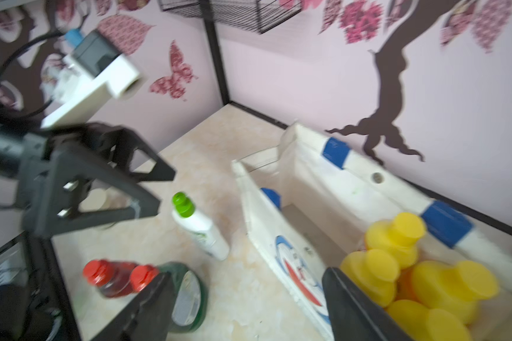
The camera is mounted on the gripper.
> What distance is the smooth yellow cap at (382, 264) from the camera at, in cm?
18.8 centimeters
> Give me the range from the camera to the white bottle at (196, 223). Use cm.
33.9 centimeters
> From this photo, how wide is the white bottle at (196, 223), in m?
0.046 meters
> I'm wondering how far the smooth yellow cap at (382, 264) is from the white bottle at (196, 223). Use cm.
26.5 centimeters
